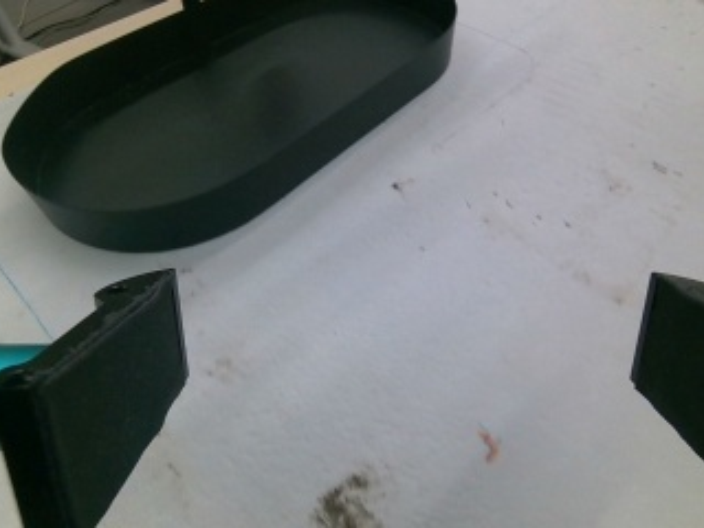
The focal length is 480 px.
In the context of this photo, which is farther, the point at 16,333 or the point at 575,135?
the point at 575,135

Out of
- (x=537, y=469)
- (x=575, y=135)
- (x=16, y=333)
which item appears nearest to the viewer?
(x=537, y=469)

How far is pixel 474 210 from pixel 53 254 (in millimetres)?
208

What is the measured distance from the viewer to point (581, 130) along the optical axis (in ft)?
0.92

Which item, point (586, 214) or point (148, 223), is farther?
point (586, 214)

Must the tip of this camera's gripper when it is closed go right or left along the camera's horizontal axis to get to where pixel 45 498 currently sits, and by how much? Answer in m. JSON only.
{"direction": "left", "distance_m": 0.049}

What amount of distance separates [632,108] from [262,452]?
294 mm

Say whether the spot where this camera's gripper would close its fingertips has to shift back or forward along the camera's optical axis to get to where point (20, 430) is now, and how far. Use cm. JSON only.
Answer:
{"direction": "back", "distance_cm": 5.7}

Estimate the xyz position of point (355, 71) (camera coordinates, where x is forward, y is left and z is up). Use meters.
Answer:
(0.320, -0.002, 0.130)

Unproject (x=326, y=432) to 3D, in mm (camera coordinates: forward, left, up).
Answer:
(177, 9, -63)

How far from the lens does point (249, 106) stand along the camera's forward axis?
0.30 m

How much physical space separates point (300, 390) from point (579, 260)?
14.1 centimetres

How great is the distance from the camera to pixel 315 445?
175mm

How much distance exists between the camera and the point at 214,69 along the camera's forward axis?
32.4cm

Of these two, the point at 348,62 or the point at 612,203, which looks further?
the point at 348,62

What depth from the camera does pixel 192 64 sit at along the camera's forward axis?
325 mm

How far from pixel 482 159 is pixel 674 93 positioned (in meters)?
0.15

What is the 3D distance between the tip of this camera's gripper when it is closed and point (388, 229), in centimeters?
12.6

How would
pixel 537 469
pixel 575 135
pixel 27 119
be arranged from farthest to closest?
1. pixel 575 135
2. pixel 27 119
3. pixel 537 469

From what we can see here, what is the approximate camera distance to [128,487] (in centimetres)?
16.7

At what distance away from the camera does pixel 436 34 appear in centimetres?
34.8

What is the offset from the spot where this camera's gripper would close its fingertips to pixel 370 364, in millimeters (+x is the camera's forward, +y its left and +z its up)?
(81, 5, -34)

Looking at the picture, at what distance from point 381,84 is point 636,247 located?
0.16m

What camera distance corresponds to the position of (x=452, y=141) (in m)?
0.28

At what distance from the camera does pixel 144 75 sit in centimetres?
31.4

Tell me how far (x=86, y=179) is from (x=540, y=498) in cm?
26.3

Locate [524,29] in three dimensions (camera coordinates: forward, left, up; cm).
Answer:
(36.2, -13.3, 18.1)
